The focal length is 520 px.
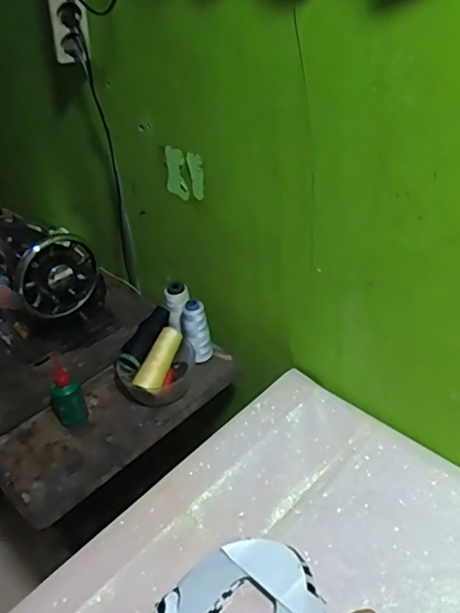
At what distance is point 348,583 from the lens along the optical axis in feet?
1.968

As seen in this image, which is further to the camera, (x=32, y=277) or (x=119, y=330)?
(x=119, y=330)

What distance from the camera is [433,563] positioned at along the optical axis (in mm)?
601

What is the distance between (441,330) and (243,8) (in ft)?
1.439

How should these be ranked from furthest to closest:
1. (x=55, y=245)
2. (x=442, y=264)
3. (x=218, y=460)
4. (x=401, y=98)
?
1. (x=55, y=245)
2. (x=218, y=460)
3. (x=442, y=264)
4. (x=401, y=98)

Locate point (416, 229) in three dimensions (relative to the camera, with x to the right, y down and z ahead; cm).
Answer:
(20.2, -8.4, 56.2)

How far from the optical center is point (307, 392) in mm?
803

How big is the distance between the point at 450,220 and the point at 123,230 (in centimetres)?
67.4

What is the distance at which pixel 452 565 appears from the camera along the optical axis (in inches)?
23.51

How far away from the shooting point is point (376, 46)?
0.484 meters

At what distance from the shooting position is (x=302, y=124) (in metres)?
0.608

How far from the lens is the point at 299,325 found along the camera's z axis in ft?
2.656

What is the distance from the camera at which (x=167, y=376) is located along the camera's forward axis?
80.4 cm

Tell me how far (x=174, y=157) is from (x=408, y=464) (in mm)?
561

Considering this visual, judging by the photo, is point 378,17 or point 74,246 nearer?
point 378,17

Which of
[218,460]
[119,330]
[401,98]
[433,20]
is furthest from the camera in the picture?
[119,330]

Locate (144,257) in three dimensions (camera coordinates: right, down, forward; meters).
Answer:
(-0.173, -0.099, 1.053)

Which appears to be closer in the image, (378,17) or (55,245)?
(378,17)

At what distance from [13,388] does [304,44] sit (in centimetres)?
67.3

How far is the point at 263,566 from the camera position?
0.587 m

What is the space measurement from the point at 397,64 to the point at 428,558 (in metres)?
0.529

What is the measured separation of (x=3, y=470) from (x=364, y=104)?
66.2 centimetres

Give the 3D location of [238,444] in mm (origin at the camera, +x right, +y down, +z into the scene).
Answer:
(12, 190, 738)
